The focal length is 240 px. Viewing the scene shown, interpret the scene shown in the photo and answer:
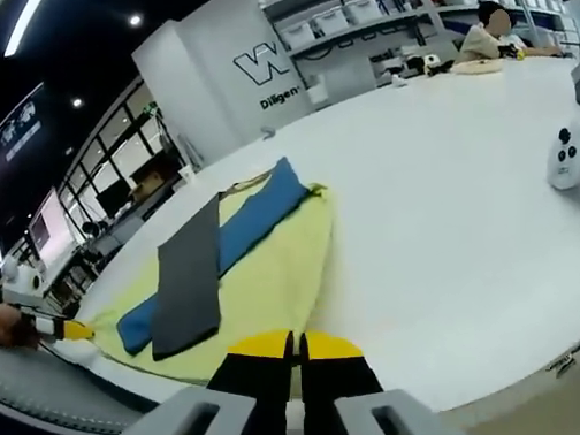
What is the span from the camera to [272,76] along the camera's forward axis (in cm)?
246.6

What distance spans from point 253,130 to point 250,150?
197.2 centimetres

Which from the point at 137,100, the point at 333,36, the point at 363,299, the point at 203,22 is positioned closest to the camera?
the point at 363,299

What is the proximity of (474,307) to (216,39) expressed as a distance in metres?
3.20

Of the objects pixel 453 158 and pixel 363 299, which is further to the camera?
pixel 453 158

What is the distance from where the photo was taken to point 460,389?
2.79 inches

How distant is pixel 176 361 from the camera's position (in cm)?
16.5

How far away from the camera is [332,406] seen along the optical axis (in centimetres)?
5.4

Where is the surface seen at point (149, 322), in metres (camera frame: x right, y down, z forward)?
(-0.166, 0.124, 0.232)

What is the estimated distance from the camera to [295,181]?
14.29 inches

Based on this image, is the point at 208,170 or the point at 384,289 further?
the point at 208,170

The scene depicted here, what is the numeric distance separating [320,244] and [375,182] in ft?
0.39

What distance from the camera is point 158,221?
30.19 inches

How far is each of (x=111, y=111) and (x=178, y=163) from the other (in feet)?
7.24

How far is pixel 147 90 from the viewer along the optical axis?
2.93 meters

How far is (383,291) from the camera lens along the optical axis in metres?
0.15

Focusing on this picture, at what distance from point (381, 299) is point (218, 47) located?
3.13 m

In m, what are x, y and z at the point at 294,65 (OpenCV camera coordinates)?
(0.049, -1.717, 2.350)

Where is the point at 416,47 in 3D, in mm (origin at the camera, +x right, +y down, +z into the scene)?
(1259, -1699, 1743)

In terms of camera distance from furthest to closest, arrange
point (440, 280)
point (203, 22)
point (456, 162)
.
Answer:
point (203, 22) → point (456, 162) → point (440, 280)

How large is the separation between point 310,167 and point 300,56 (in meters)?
2.43

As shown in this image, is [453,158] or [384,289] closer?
[384,289]

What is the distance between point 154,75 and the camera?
2.26 m
